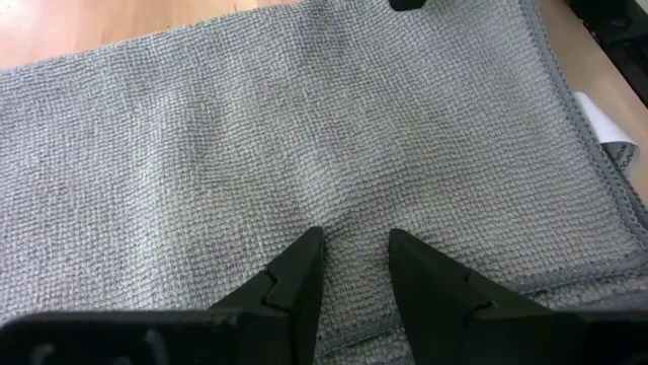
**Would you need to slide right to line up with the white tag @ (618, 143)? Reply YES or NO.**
YES

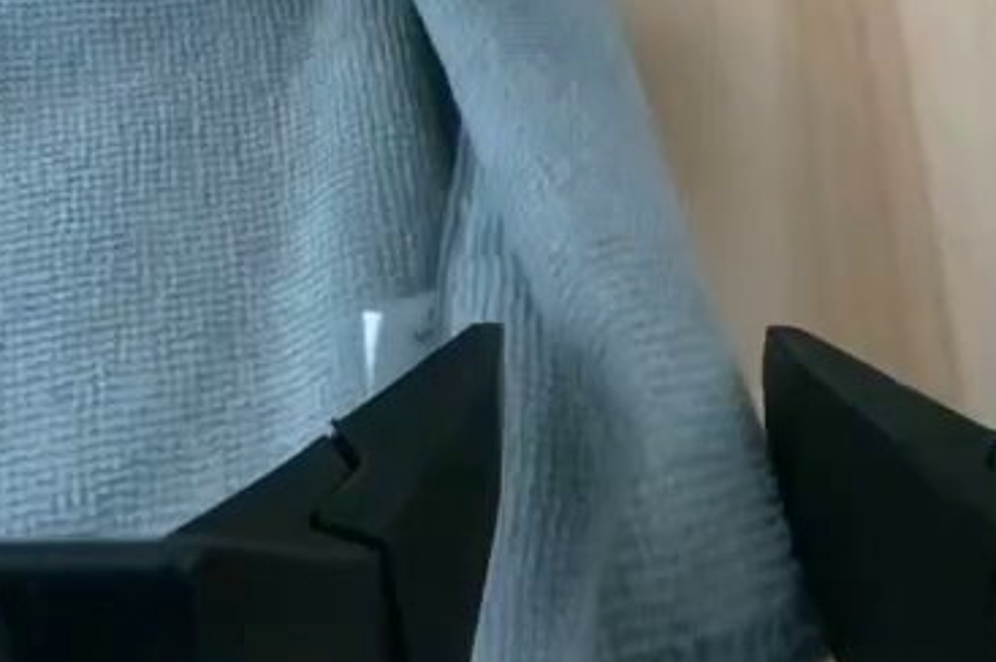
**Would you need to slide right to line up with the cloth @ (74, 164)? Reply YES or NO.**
NO

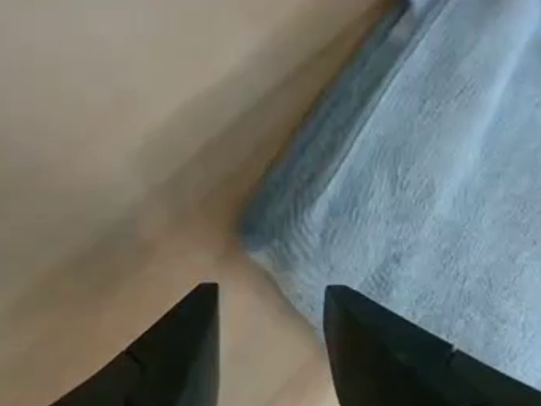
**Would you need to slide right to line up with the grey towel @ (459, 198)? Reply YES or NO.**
YES

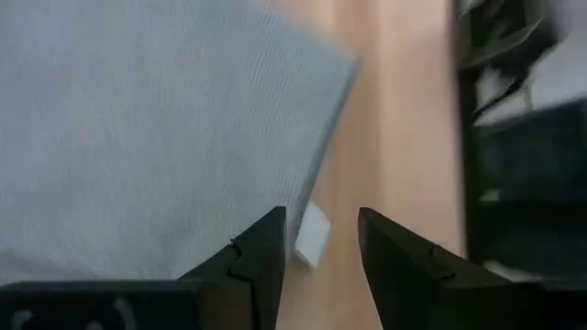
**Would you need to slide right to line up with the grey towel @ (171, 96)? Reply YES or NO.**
NO

